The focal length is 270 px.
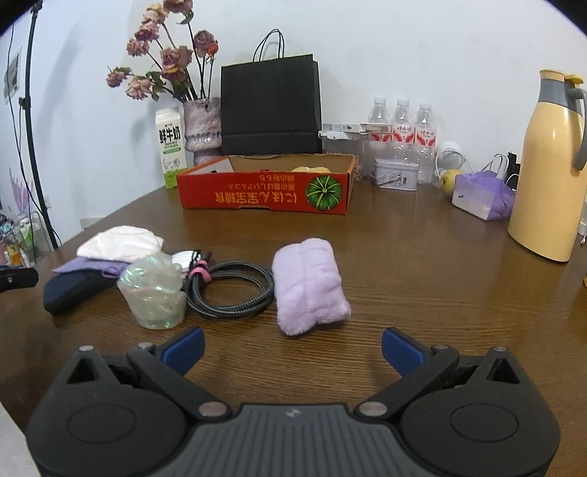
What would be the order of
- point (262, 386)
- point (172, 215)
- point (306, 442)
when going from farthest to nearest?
point (172, 215) → point (262, 386) → point (306, 442)

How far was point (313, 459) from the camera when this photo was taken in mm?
41

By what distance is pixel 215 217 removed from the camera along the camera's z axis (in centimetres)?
45.5

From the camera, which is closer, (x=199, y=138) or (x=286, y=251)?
(x=286, y=251)

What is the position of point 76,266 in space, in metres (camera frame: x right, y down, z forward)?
(-0.269, 0.002, 0.257)

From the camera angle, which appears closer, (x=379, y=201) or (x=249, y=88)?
(x=379, y=201)

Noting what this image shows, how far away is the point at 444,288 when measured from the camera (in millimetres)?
259

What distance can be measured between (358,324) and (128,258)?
0.251 m

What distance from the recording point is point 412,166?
560mm

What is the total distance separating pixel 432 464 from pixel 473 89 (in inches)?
33.10

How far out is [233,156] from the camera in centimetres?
65.9

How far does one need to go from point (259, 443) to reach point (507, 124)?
0.894 meters

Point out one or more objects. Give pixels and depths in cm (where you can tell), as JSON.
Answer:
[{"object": "folded lilac towel", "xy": [308, 284], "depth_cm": 20.0}, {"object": "purple pack", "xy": [482, 196], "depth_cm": 41.9}, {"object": "red cardboard box", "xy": [264, 193], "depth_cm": 45.2}, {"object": "black paper bag", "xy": [270, 106], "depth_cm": 58.7}, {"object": "coiled black cable", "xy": [231, 290]}, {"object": "yellow jug", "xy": [547, 165]}]

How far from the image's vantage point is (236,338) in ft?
0.703

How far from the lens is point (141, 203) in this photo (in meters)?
0.596

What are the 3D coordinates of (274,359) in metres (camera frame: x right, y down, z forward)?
(-0.014, 0.071, 0.194)

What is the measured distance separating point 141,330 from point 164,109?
0.675 meters

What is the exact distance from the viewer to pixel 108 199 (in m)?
0.986
